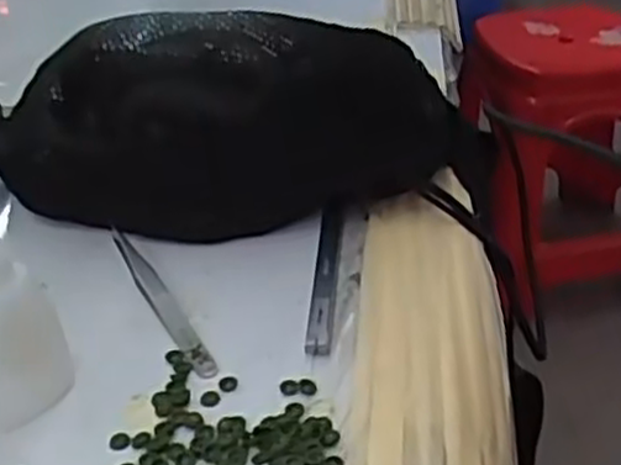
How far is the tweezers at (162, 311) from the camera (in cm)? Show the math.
Edge pixels: (113, 229), (212, 378)
Real size across the line of sight ≈ 8.9 cm
Size in pixels = √((212 - 113)² + (378 - 229)²) = 179 px
Focal length ≈ 910 px
Depth = focal length × real size / size in pixels = 910 × 8.9 / 179 = 45.2 cm
